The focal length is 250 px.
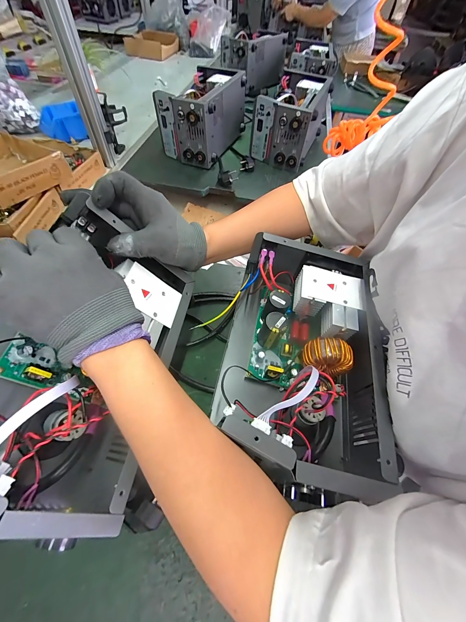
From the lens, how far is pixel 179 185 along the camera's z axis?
702 mm

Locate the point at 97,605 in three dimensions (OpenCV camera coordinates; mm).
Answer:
(-142, 308, 265)

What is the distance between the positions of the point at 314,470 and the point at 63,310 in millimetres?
235

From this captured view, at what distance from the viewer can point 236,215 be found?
0.358 meters

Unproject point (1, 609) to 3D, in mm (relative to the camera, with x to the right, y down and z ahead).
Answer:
(-240, 308, 262)

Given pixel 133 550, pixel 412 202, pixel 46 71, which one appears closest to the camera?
pixel 412 202

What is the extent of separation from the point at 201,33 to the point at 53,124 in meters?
1.200

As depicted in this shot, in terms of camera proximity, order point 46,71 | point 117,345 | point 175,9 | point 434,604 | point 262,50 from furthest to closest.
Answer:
point 175,9
point 46,71
point 262,50
point 117,345
point 434,604

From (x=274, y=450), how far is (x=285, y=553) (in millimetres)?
64

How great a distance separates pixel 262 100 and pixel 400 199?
620 mm

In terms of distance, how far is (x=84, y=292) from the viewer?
0.199m

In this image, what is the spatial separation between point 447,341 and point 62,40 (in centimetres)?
86.9

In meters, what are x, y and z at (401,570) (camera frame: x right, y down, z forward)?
(0.087, 0.134, 0.131)

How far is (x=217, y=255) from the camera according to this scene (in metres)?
0.350

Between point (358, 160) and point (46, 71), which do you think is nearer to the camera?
point (358, 160)

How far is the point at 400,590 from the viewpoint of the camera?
12.8 centimetres

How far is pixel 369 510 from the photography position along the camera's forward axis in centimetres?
17.0

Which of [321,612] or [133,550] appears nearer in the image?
[321,612]

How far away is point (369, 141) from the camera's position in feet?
0.968

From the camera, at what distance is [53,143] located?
68.4 cm

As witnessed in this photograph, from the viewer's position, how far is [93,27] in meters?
1.760

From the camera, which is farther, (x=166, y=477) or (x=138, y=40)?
(x=138, y=40)

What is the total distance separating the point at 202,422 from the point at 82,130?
98.4 cm
